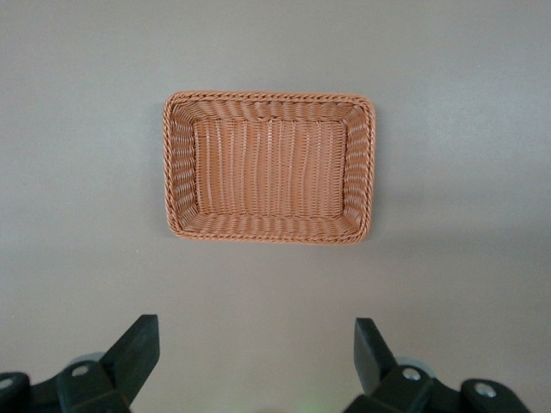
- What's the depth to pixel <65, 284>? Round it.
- About 65 cm.
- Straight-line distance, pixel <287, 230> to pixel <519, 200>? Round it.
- About 43 cm.
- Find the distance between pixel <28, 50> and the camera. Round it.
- About 59 cm.
